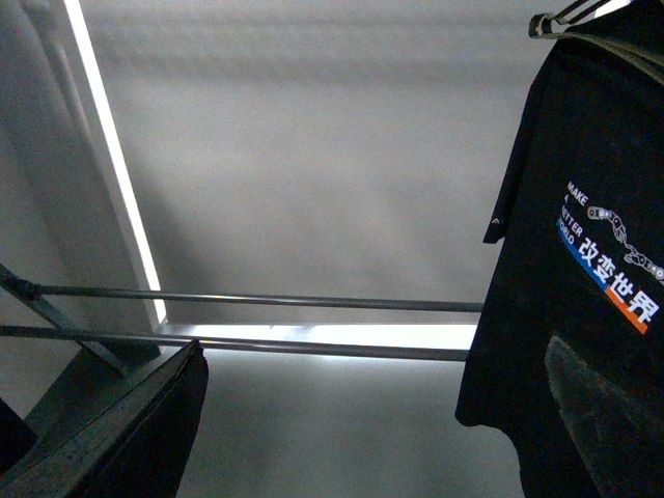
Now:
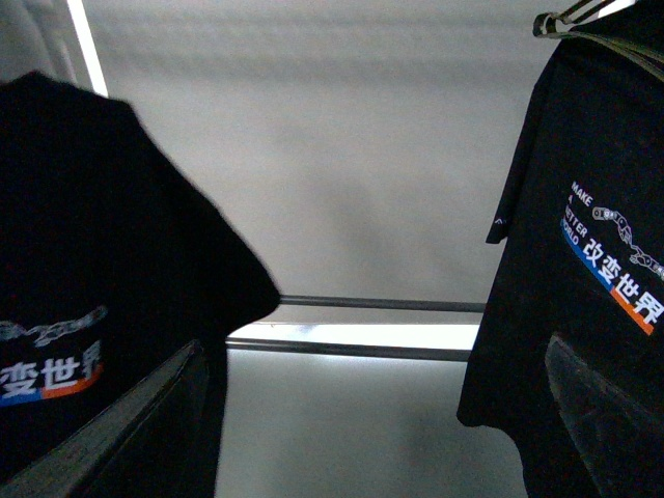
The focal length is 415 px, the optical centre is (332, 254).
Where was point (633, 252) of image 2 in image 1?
[627, 251]
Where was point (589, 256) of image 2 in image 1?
[585, 256]
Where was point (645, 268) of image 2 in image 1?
[639, 267]
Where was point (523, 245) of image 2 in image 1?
[520, 245]
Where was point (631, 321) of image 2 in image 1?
[625, 320]
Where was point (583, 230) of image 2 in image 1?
[579, 230]
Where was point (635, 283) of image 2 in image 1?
[629, 282]
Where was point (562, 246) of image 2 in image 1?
[558, 245]
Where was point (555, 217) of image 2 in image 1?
[551, 216]
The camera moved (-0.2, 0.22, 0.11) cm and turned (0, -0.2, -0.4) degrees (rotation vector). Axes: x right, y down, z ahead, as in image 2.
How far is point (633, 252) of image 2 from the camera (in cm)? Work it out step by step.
Match in image 1: (627, 251)
Lens distortion: small
Corrected for the turn = (627, 251) rotated by (0, 0.2, 0.4) degrees = (629, 253)
Shift in x = 629 - 633 = -4 px, too small to triangulate
Depth by eye ~ 48.2 cm
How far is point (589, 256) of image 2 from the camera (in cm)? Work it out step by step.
Match in image 1: (585, 256)
Lens distortion: small
Corrected for the turn = (585, 256) rotated by (0, 0.2, 0.4) degrees = (587, 258)
Shift in x = 587 - 589 = -2 px, too small to triangulate
Depth by eye ~ 55.8 cm
